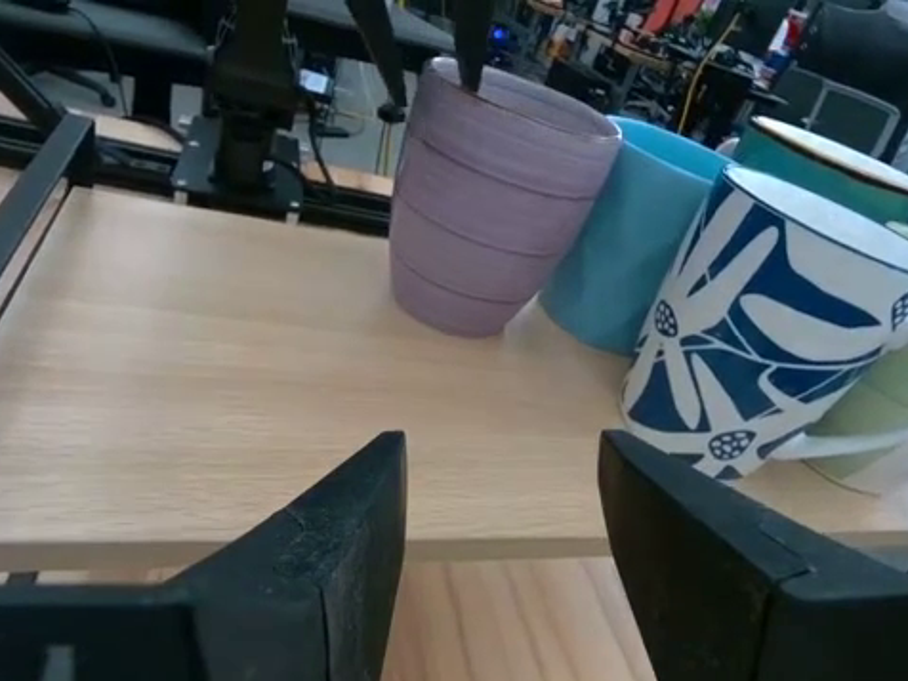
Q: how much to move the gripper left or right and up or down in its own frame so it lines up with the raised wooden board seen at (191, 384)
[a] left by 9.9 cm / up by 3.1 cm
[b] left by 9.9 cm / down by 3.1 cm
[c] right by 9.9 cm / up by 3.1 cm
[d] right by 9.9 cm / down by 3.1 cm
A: b
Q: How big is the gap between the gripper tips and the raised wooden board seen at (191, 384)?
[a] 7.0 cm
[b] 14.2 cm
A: b
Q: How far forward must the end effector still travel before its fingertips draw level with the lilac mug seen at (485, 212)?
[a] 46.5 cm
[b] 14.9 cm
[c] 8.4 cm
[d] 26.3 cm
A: b
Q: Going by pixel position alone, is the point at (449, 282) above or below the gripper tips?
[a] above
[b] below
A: a
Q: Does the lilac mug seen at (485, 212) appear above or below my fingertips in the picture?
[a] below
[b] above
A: b
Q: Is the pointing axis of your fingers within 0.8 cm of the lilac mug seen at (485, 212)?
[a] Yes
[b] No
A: b
